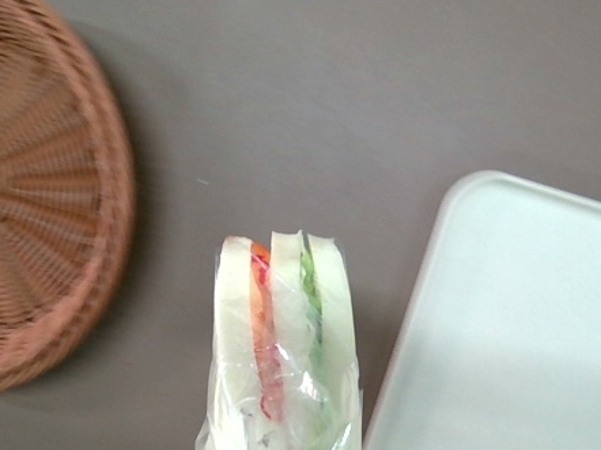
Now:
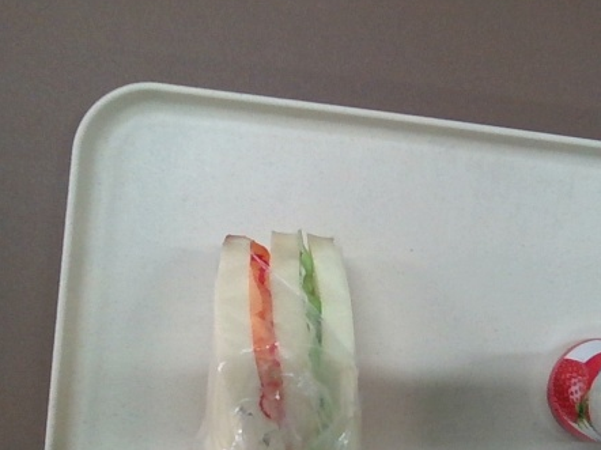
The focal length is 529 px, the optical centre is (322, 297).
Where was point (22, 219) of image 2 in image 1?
[392, 241]
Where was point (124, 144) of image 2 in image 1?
[469, 206]
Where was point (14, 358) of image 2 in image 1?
[368, 325]
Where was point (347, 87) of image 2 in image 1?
out of view
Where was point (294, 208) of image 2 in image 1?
[568, 267]
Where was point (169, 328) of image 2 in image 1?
[469, 327]
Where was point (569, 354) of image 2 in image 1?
out of view
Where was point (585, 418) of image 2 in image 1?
out of view
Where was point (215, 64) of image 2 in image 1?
[538, 163]
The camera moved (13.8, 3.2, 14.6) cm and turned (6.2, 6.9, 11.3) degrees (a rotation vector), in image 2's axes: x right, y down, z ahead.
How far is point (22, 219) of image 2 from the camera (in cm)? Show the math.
Same point in image 1: (392, 241)
Lens distortion: small
With the camera's turn undone = (392, 241) rotated by (-6.2, -6.9, -11.3) degrees = (321, 292)
Parallax in x = 321 - 22 = 299 px
Pixels from centre = 321 - 322 = -1 px
Depth = (focal length * move right - pixels from centre * move ahead) / parallax = (529 * 13.8 - (-1) * 14.6) / 299 = (7300.2 - (-14.6)) / 299 = 7314.8 / 299 = 24.5 cm
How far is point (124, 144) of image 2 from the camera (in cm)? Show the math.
Same point in image 1: (469, 206)
Lens distortion: small
With the camera's turn undone = (469, 206) rotated by (-6.2, -6.9, -11.3) degrees = (387, 245)
Parallax in x = 387 - 124 = 263 px
Pixels from centre = 387 - 322 = 65 px
Depth = (focal length * move right - pixels from centre * move ahead) / parallax = (529 * 13.8 - 65 * 14.6) / 263 = (7300.2 - 949) / 263 = 6351.2 / 263 = 24.1 cm
